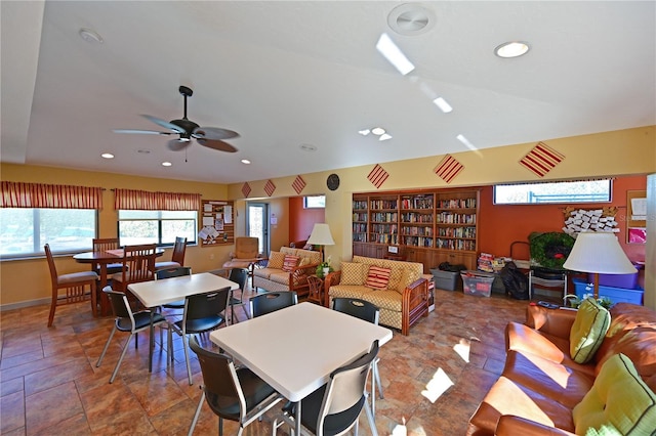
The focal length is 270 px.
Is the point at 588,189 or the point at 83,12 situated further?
the point at 588,189

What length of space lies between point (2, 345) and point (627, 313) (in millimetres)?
6228

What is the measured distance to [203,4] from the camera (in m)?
1.46

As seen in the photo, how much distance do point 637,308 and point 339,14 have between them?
10.2 feet

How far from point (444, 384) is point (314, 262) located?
297cm

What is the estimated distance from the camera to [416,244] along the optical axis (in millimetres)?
6586

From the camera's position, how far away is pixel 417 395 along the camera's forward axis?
2.27m

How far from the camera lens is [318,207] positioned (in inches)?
327

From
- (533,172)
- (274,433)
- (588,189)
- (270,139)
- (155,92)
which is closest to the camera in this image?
(274,433)

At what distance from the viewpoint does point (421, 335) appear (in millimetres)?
3418

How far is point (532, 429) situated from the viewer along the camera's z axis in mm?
1170

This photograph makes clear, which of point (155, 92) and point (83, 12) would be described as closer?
point (83, 12)

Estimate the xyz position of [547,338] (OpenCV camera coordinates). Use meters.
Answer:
(1.94, 1.06, 2.36)

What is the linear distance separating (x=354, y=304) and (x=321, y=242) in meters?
1.89

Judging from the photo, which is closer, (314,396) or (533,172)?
(314,396)

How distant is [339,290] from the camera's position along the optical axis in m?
3.98

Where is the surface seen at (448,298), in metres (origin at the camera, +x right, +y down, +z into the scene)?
(2.26, 1.51, 5.02)

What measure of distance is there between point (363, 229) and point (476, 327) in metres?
4.19

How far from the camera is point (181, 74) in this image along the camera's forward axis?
87.9 inches

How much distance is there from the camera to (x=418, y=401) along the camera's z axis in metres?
2.20

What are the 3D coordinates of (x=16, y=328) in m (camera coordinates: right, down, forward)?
(-4.19, 1.48, 3.59)

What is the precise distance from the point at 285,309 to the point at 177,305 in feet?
5.51

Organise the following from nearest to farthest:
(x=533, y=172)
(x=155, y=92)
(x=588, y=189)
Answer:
1. (x=155, y=92)
2. (x=533, y=172)
3. (x=588, y=189)
